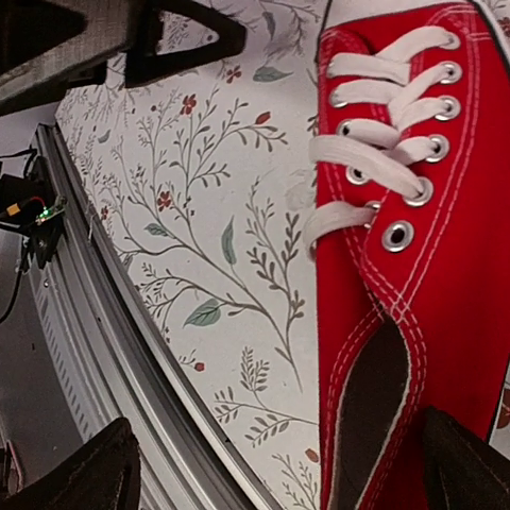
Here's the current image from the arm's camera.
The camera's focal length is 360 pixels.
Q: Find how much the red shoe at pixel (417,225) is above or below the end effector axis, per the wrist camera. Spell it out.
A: up fifty-three millimetres
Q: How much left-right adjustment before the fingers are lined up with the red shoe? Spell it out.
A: right thirty-nine millimetres
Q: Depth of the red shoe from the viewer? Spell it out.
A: ninety-seven millimetres
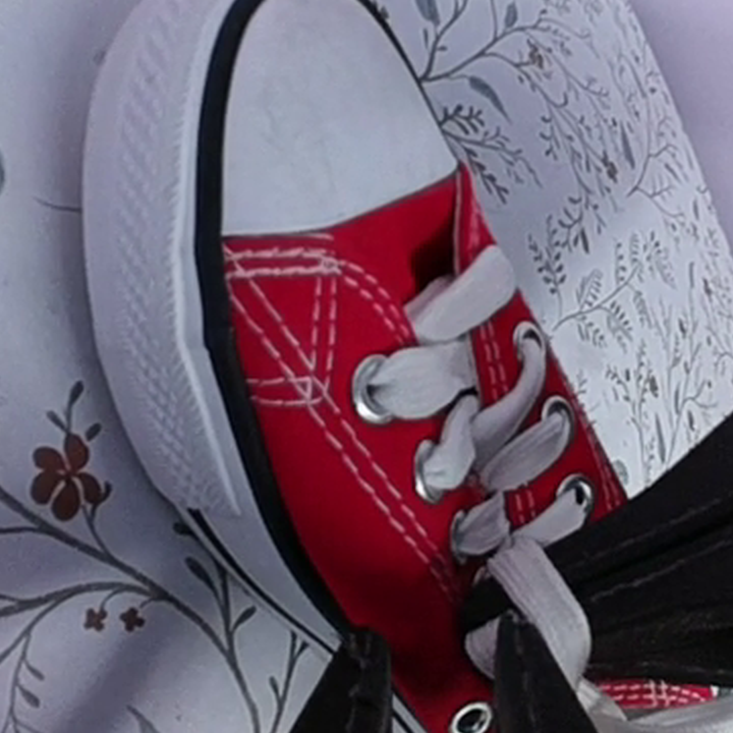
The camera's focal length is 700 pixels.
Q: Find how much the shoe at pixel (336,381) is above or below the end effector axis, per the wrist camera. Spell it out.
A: up thirty-eight millimetres
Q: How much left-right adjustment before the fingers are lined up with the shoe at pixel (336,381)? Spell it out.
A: left fourteen millimetres
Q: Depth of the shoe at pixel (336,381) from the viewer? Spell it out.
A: ninety-one millimetres
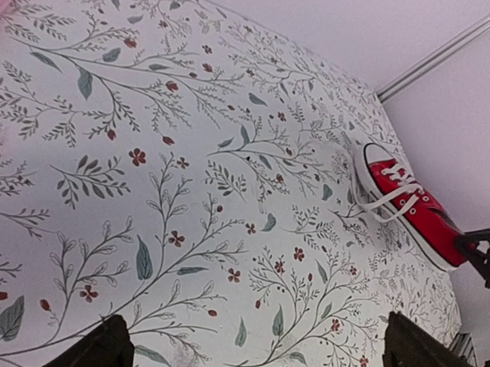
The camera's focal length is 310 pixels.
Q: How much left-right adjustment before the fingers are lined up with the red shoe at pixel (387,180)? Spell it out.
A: right one hundred ninety-seven millimetres
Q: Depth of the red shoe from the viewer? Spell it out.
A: four hundred thirty-three millimetres
